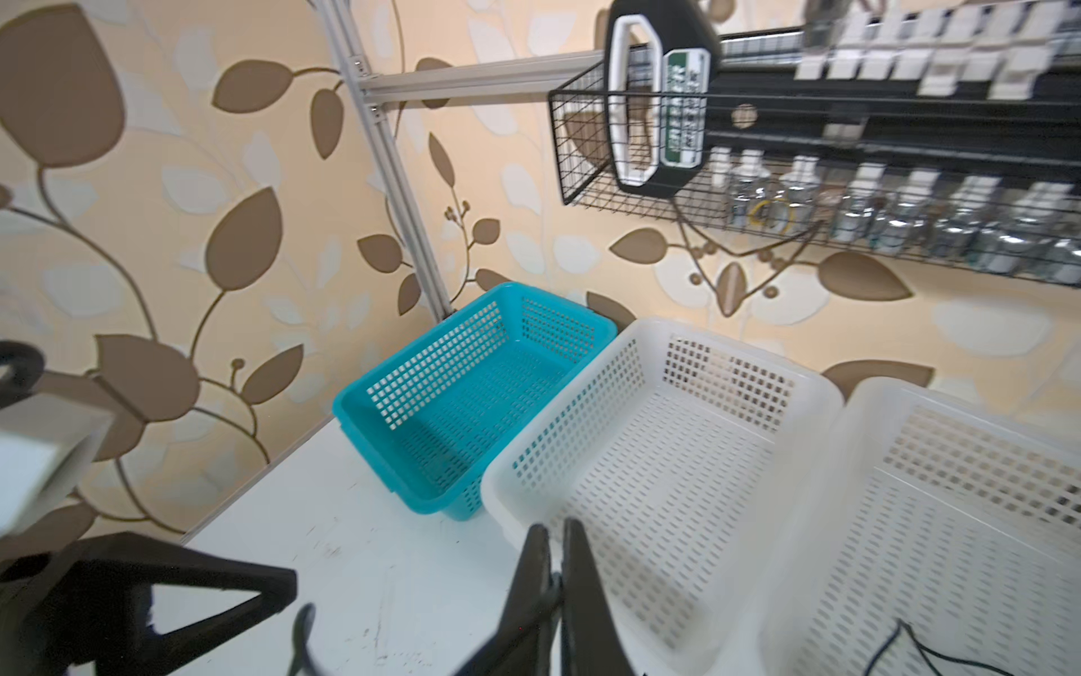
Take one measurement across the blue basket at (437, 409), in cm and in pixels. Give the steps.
True size ≈ 36.3 cm
Opposite edges: (384, 482), (537, 289)
Apparent size = sqrt((537 - 384)^2 + (482 - 289)^2) = 246 px
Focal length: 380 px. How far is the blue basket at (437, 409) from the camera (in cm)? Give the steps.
Distance = focal length * true size / apparent size = 380 * 36.3 / 246 = 56.1 cm
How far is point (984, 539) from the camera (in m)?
0.377
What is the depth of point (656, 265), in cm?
51.8
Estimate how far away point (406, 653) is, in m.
0.382
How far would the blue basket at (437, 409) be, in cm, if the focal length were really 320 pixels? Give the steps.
Distance = focal length * true size / apparent size = 320 * 36.3 / 246 = 47.2 cm
